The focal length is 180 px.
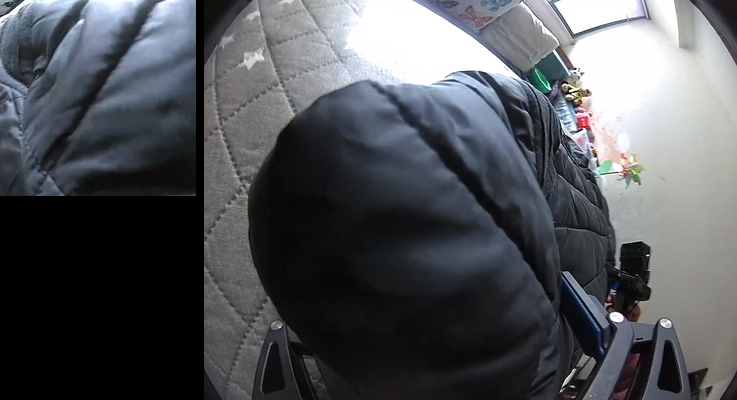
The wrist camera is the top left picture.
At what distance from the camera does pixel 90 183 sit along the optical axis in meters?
0.056

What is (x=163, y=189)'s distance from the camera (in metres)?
0.048

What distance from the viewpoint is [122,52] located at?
65 millimetres

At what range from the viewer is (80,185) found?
0.188 feet
